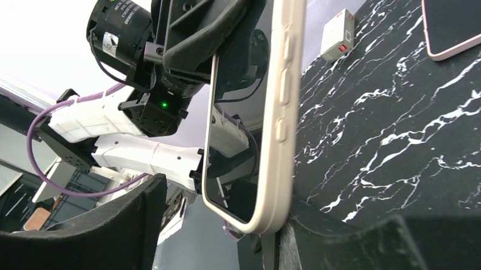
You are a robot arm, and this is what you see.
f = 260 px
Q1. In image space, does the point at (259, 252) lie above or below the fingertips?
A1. below

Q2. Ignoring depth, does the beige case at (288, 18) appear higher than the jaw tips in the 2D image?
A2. yes

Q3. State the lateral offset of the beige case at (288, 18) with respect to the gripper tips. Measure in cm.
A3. 2.9 cm to the right

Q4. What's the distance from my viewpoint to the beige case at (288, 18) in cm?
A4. 8.5 cm

